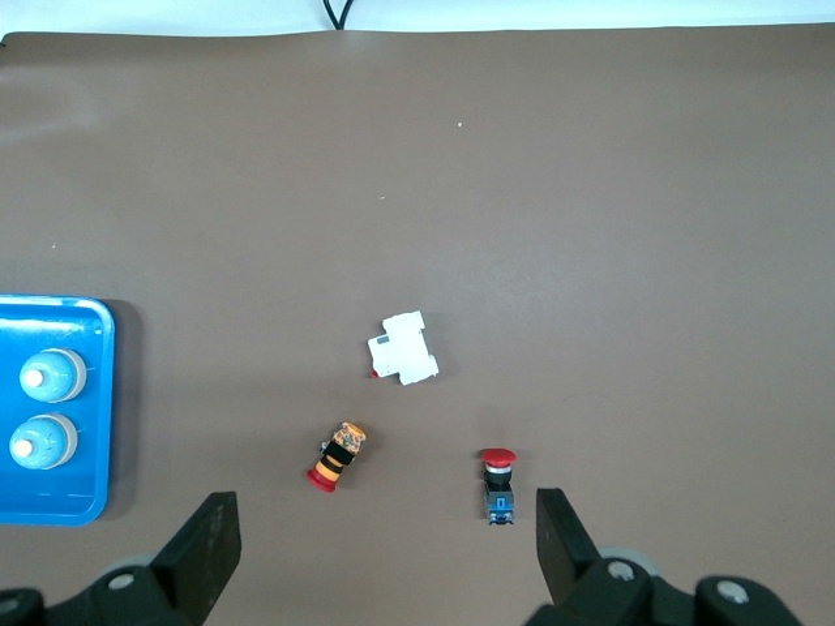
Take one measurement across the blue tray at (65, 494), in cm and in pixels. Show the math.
True size ≈ 26.2 cm
Opposite edges: (57, 296), (57, 524)
Size in the image = 524 - 296 = 228 px
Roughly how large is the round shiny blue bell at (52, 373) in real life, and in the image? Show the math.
True size ≈ 6.1 cm
Opposite edges: (52, 348), (52, 402)
Size in the image = 402 - 348 = 54 px
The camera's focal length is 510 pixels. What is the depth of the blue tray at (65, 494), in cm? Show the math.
Depth = focal length · true size / size in the image = 510 · 26.2 / 228 = 58.6 cm
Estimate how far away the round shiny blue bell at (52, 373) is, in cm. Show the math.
Depth = focal length · true size / size in the image = 510 · 6.1 / 54 = 57.6 cm
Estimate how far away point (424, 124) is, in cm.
60.1
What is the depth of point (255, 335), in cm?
60.1
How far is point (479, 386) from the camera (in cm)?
59.5
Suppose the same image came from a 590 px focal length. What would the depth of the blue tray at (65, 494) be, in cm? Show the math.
Depth = focal length · true size / size in the image = 590 · 26.2 / 228 = 67.8 cm
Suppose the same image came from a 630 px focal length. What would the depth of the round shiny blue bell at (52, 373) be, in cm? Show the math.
Depth = focal length · true size / size in the image = 630 · 6.1 / 54 = 71.2 cm
